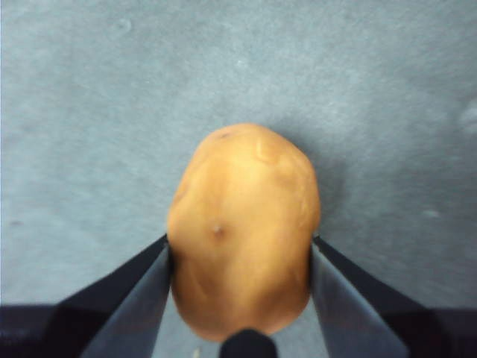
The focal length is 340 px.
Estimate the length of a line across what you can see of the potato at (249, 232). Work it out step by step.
True size ≈ 5.2 cm
Opposite edges: (167, 232), (312, 232)
Apparent size = 312 - 167 = 145 px
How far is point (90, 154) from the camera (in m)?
0.210
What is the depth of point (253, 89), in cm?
20.8
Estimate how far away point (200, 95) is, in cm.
21.2
